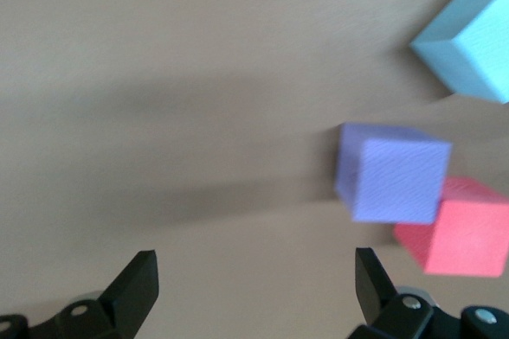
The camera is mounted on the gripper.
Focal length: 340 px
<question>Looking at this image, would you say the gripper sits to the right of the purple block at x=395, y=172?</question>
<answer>No</answer>
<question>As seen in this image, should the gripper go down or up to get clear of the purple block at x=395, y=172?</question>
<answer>down</answer>
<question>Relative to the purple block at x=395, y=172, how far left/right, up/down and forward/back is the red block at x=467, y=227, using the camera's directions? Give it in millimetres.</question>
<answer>58 right / 42 down / 12 forward</answer>
